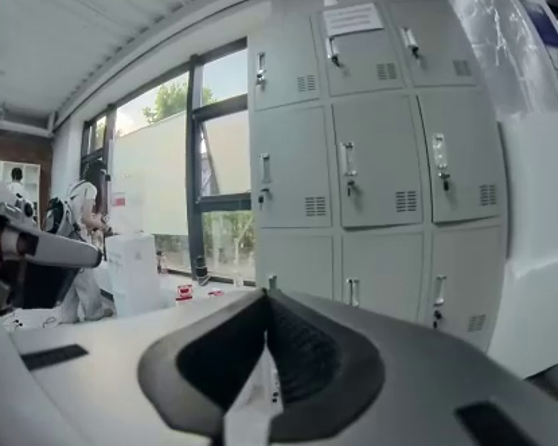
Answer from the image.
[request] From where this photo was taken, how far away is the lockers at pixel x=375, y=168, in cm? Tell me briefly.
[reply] From where the picture was taken, the lockers at pixel x=375, y=168 is about 59.8 centimetres away.
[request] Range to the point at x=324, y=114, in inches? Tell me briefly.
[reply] The point at x=324, y=114 lies at roughly 24.6 inches from the camera.
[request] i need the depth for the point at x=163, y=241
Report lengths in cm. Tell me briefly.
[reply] The camera sees the point at x=163, y=241 at a depth of 196.5 centimetres.
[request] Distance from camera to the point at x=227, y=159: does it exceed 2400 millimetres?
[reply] No.
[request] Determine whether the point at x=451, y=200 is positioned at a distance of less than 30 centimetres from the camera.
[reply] No.
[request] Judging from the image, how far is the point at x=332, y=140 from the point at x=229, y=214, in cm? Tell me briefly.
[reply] Straight-line distance, the point at x=332, y=140 to the point at x=229, y=214: 124.0 centimetres.
